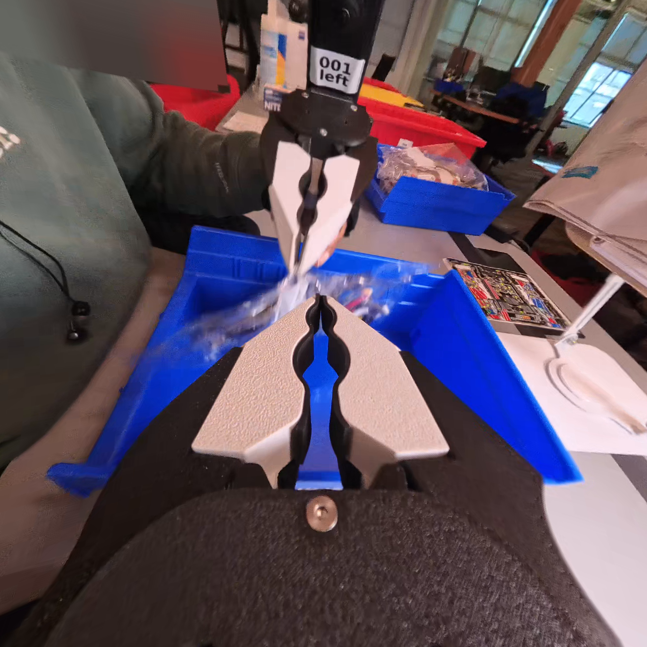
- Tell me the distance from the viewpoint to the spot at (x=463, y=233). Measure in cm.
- It's about 64.4 centimetres away.
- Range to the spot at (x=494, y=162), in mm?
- Depth: 3530 millimetres.
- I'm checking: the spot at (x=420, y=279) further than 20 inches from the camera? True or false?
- False
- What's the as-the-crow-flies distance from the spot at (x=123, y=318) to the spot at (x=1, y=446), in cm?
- Straight line: 13.4 centimetres.
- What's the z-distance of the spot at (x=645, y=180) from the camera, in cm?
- Depth: 27.7 centimetres.
